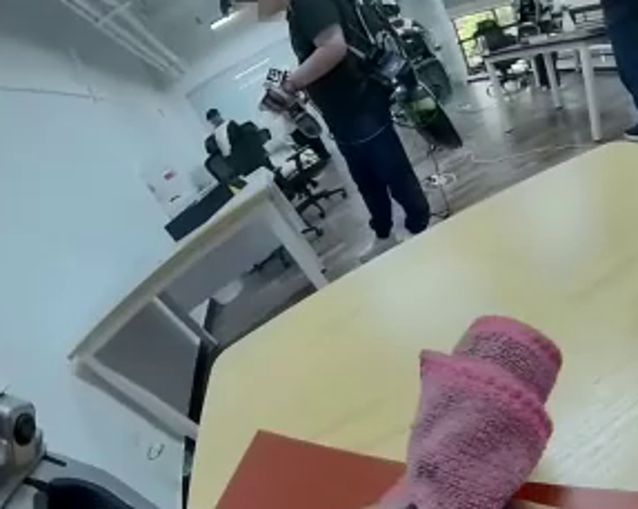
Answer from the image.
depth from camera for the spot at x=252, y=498 I'd estimate 0.16 meters.
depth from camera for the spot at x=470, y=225 I'd estimate 0.34 meters.
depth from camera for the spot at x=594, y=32 I'd estimate 1.69 meters.
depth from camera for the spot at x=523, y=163 I'd estimate 2.19 meters.
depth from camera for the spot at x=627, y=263 I'd estimate 0.17 meters.
